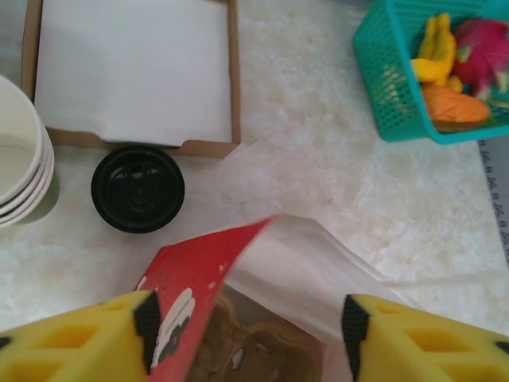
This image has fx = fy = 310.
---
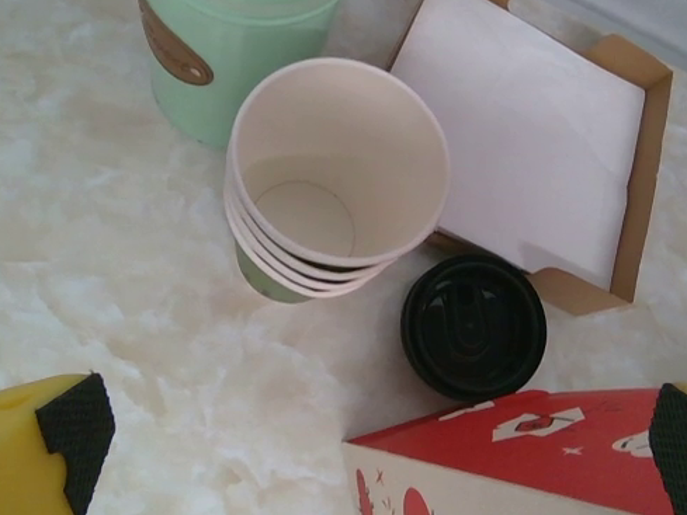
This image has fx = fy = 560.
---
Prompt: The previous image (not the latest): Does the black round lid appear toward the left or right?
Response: left

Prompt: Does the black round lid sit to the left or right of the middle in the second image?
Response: right

